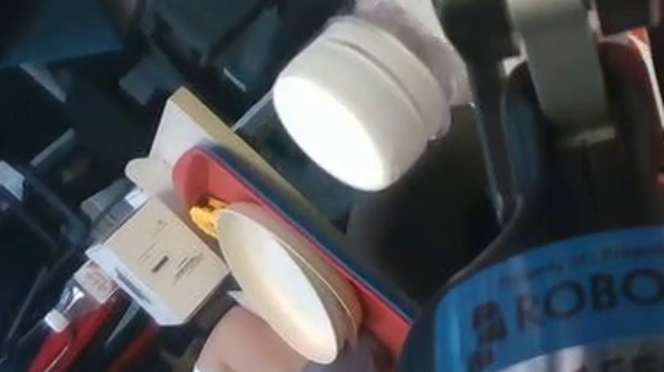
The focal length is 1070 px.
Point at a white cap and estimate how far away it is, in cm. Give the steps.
Position in the image: (361, 103)
Endpoints: (305, 49), (415, 159)
Apparent size = √((415 − 305)² + (159 − 49)²) = 156 px
Real size ≈ 3.1 cm
Depth = focal length × real size / apparent size = 1070 × 3.1 / 156 = 21.3 cm
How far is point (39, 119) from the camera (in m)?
4.31
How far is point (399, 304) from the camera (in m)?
1.20
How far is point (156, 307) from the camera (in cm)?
141.4
